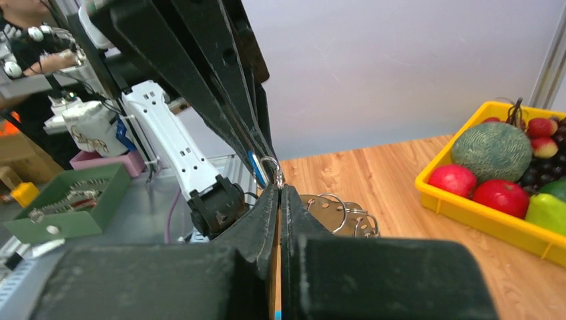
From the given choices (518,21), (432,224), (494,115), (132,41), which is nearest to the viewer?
(132,41)

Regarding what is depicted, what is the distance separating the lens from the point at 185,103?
21.1 cm

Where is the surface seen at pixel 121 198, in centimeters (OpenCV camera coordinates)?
(-39.8, 10.0, 71.3)

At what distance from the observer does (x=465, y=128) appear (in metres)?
0.614

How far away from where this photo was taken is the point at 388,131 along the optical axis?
0.763 meters

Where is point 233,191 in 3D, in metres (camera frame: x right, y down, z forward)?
(-0.075, 0.054, 0.465)

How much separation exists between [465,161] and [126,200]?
75.2 cm

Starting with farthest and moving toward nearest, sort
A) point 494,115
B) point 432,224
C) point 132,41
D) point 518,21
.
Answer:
point 494,115 → point 518,21 → point 432,224 → point 132,41

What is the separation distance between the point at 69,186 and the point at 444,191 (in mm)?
891

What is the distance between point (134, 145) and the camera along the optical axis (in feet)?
2.484

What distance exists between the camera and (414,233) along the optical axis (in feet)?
1.637

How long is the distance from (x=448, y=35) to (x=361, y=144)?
1.049 feet

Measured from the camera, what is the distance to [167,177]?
76.4 centimetres

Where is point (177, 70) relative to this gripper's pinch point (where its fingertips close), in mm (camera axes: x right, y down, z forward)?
(-48, -64, 1)

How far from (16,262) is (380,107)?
884 millimetres

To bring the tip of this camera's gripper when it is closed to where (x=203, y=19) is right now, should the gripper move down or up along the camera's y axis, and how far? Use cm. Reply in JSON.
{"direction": "up", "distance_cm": 8.6}

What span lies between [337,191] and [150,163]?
1.662 ft

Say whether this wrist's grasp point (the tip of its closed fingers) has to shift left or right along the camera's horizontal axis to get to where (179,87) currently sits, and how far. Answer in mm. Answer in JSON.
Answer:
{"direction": "left", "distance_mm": 49}

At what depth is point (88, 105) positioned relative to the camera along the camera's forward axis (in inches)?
30.10

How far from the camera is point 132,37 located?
0.442 ft

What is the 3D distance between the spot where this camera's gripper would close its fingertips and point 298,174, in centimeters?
54.2

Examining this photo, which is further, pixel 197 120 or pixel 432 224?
pixel 197 120

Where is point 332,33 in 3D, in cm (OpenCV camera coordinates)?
(11.5, -27.2, 62.2)

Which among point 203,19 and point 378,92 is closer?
point 203,19

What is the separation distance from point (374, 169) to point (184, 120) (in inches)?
19.20

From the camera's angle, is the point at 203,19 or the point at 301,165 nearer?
the point at 203,19

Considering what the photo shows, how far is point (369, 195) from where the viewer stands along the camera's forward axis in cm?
59.1
